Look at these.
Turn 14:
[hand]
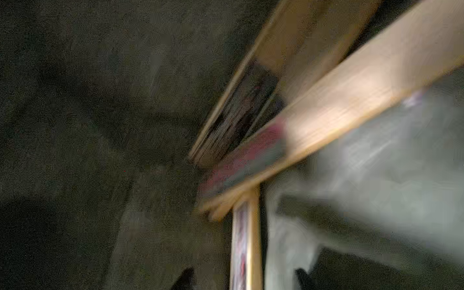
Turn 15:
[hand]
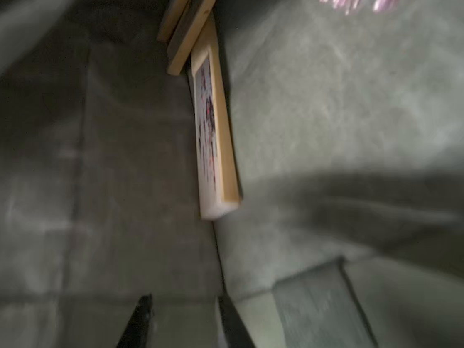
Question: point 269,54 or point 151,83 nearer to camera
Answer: point 269,54

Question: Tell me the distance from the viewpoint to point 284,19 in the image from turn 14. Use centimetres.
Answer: 13.4 cm

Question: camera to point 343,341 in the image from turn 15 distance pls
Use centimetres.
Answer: 12.2 cm

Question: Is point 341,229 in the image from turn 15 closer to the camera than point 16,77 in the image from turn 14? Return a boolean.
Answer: true

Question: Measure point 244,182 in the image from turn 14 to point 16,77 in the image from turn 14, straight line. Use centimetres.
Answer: 17.4 cm

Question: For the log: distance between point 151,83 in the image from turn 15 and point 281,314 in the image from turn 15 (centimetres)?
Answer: 17.0 cm

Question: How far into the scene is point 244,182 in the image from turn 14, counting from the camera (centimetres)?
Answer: 13.2 cm

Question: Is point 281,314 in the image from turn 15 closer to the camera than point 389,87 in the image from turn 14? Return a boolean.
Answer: false

